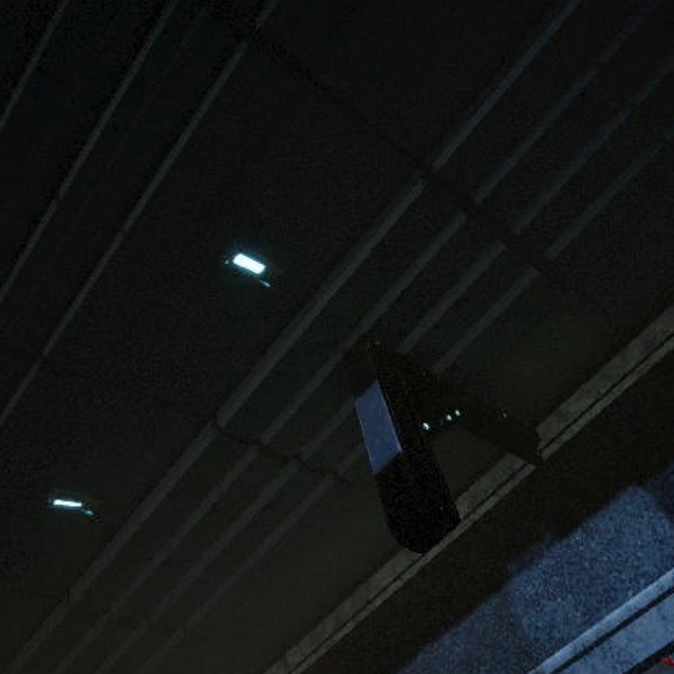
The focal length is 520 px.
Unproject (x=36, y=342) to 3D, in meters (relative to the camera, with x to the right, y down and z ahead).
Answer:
(-4.65, 0.04, 8.29)

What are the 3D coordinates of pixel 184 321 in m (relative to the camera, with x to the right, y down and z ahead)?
(-2.51, -0.30, 8.70)

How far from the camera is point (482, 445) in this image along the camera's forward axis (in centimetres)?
1176

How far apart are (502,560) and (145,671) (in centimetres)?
964

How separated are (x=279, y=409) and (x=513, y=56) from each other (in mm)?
7063

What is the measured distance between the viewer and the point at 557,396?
1124cm

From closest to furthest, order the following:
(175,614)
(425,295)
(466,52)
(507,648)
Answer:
(466,52) < (425,295) < (507,648) < (175,614)

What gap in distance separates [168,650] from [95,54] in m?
13.6

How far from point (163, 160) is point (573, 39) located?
5.98 metres

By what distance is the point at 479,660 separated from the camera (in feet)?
34.5

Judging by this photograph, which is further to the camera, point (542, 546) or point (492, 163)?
point (542, 546)

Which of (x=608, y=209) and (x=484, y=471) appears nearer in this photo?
(x=608, y=209)

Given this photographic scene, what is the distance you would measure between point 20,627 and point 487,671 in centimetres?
1016

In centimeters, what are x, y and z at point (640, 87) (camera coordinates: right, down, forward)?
(464, -383, 744)

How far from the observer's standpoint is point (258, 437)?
33.8 ft

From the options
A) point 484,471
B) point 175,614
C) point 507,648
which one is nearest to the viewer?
point 507,648

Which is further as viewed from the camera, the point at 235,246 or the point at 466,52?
the point at 235,246

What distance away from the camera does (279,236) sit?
26.4ft

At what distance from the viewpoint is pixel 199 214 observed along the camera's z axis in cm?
743

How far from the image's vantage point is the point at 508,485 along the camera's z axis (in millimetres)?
11470

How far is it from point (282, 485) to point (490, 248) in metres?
6.33

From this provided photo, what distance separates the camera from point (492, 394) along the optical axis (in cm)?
1089

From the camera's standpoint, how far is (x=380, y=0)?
6300mm
